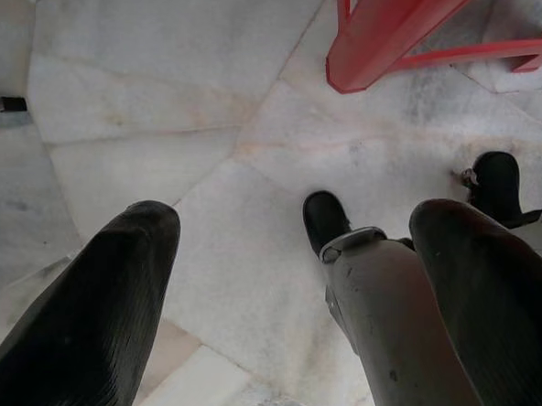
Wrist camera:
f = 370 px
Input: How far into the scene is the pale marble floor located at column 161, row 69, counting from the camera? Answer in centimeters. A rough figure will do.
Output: 63
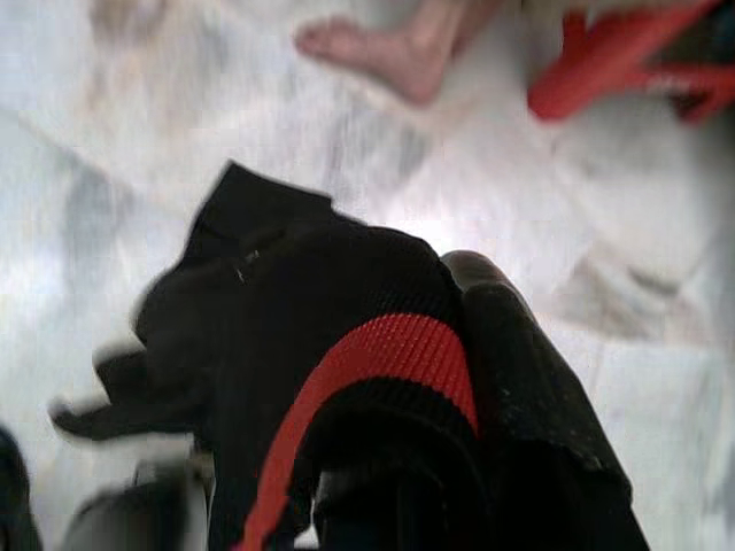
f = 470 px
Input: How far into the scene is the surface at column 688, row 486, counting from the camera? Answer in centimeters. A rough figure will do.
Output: 82
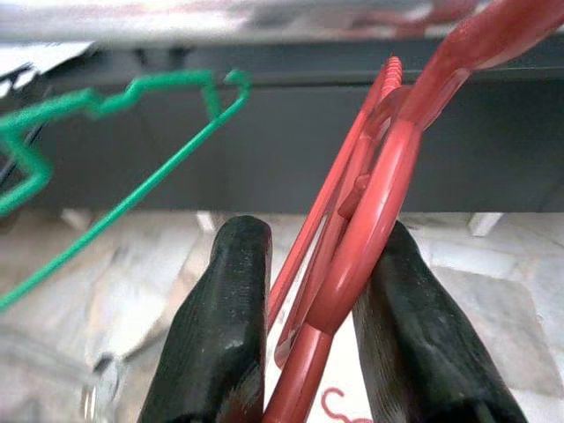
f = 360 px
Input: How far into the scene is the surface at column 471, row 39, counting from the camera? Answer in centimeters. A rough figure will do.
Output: 7
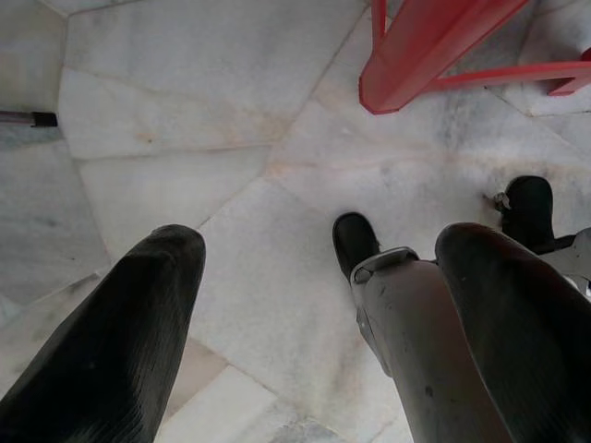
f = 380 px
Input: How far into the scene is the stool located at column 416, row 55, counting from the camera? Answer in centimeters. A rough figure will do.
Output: 39
